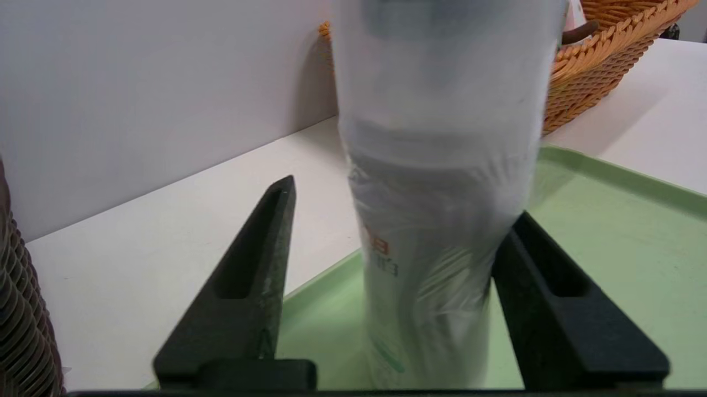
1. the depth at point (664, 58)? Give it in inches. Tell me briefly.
16.0 in from the camera.
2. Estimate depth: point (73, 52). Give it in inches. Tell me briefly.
Close to 8.1 in.
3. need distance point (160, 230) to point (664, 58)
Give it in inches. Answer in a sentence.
My estimate is 21.6 in.
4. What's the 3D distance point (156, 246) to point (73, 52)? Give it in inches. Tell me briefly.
Best guess: 4.9 in.
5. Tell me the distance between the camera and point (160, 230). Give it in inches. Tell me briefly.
Around 9.2 in.
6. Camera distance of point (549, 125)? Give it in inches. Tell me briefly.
Around 11.0 in.
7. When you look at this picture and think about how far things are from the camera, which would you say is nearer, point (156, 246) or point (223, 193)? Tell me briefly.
Point (156, 246), it seems.
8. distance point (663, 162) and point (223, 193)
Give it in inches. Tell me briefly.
Approximately 12.4 in.
